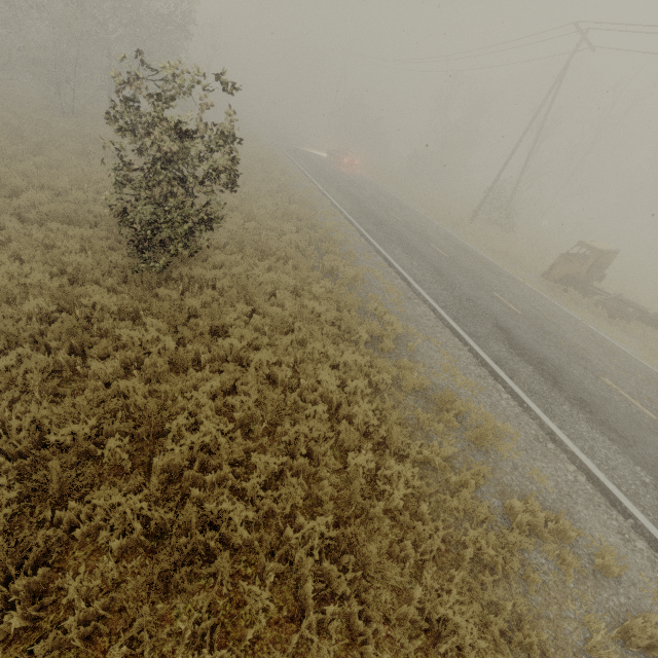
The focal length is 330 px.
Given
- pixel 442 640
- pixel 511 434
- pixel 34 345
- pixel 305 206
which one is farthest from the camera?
pixel 305 206

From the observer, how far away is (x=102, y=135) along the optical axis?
733 inches

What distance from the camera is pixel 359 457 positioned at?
5504 mm

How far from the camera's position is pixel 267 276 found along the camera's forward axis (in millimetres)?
9633

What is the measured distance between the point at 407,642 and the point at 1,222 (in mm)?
13041

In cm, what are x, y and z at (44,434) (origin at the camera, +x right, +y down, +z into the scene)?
(-415, 154, 480)

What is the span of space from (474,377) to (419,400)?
2203 millimetres

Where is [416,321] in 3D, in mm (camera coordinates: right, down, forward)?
(2808, -246, 10508)

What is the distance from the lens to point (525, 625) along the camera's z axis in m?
4.39

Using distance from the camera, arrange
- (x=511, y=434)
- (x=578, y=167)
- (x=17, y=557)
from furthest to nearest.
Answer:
(x=578, y=167) → (x=511, y=434) → (x=17, y=557)

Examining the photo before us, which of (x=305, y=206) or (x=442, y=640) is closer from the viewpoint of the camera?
(x=442, y=640)

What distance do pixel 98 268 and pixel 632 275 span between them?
31525 mm

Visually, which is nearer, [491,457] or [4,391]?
[4,391]

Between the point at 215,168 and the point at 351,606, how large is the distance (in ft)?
25.2

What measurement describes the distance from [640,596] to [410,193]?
95.9 feet

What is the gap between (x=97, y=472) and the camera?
4742 millimetres

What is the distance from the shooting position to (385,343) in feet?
28.1

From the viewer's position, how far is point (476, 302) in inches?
484

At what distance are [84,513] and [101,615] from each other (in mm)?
1128

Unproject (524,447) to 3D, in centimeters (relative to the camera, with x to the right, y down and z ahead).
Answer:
(419, 254, 704)

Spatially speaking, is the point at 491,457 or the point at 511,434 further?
the point at 511,434

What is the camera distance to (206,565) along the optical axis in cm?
384

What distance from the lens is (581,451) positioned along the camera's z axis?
7.12 metres
